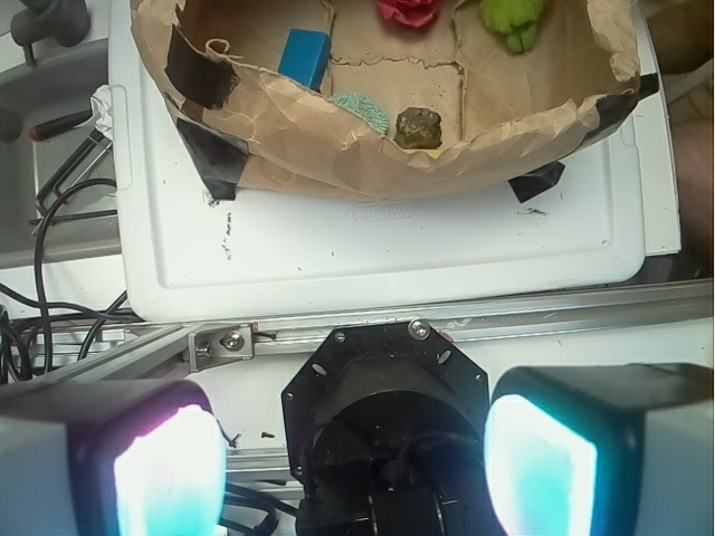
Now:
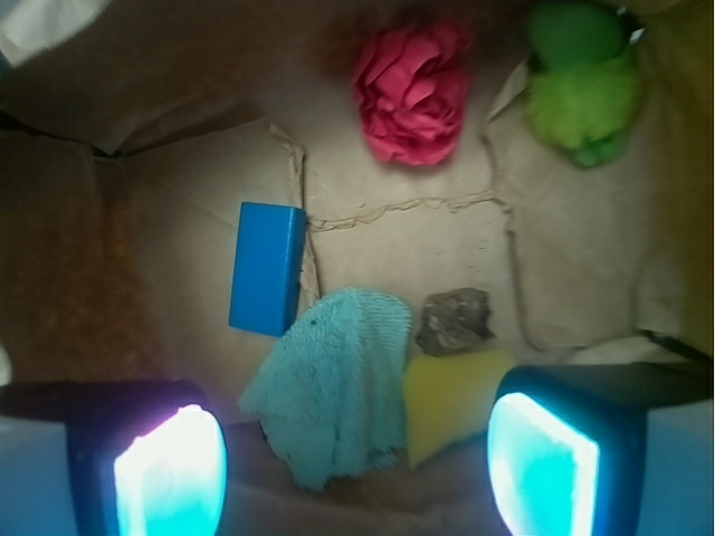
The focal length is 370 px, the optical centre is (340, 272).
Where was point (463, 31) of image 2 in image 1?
out of view
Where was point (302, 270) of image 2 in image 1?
[322, 82]
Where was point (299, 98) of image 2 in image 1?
out of view
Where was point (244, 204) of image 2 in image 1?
[292, 30]
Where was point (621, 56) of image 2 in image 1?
out of view
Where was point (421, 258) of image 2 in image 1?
[401, 94]
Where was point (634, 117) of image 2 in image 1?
[543, 18]
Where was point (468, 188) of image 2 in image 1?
[438, 54]
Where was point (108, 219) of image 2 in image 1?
[197, 26]
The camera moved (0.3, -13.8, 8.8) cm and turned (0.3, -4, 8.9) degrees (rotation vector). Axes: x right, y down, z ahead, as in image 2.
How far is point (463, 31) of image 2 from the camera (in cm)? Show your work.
Same point in image 1: out of view, so can't triangulate
Estimated depth ≈ 14.5 cm
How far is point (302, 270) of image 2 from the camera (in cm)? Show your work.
Same point in image 1: (322, 82)
Lens distortion: small
Without the rotation = (322, 82) rotated by (-0.3, 4, -8.9) degrees = (319, 88)
Shift in y = 88 − 270 = -182 px
Pixels from centre = 88 − 272 = -184 px
Depth = (focal length × move down − pixels from centre × move ahead) ÷ shift = (370 × (-13.8) − (-184) × 8.8) ÷ (-182) = (-5106 − (-1619.2)) ÷ (-182) = -3486.8 ÷ (-182) = 19.2 cm
